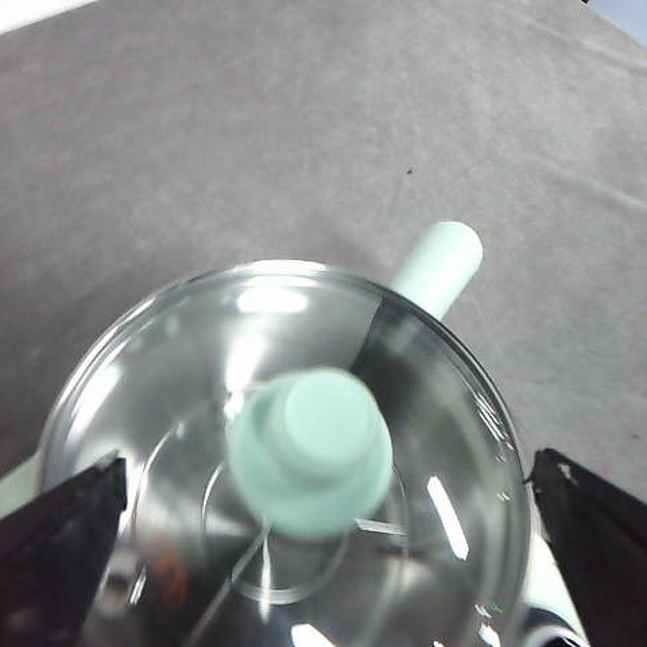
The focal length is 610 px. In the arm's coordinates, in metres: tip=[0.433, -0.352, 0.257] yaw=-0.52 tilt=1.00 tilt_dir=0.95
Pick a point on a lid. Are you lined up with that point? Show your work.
Lid: pixel (282, 460)
Where the gripper would land if it went straight down: (288, 586)
Gap right in the picture ≈ -0.008 m
Gap up in the picture ≈ 0.020 m
Picture right, in the arm's axes = (cos(yaw), sin(yaw)) = (cos(-0.52), sin(-0.52)) = (0.868, -0.497)
Picture up, in the arm's axes = (-sin(yaw), cos(yaw)) = (0.497, 0.868)
Move = gap right × picture right + gap up × picture up = -0.008 × (0.868, -0.497) + 0.020 × (0.497, 0.868) = (0.003, 0.021) m
Target = tip + move = (0.433, -0.352) + (0.003, 0.021) = (0.436, -0.331) m
Distance to move = √(0.003² + 0.021²) = 0.021 m
Lined up (within 0.02 m)? 0.021 ≥ 0.02, so no
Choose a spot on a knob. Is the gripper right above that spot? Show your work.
Knob: pixel (310, 452)
Where the gripper would land if it went straight down: (288, 586)
Gap right in the picture ≈ -0.001 m
Gap up in the picture ≈ 0.019 m
Picture right, in the arm's axes = (cos(yaw), sin(yaw)) = (cos(-0.52), sin(-0.52)) = (0.868, -0.497)
Picture up, in the arm's axes = (-sin(yaw), cos(yaw)) = (0.497, 0.868)
Move = gap right × picture right + gap up × picture up = -0.001 × (0.868, -0.497) + 0.019 × (0.497, 0.868) = (0.009, 0.017) m
Target = tip + move = (0.433, -0.352) + (0.009, 0.017) = (0.442, -0.335) m
Distance to move = √(0.009² + 0.017²) = 0.019 m
Lined up (within 0.02 m)? 0.019 < 0.02, so yes
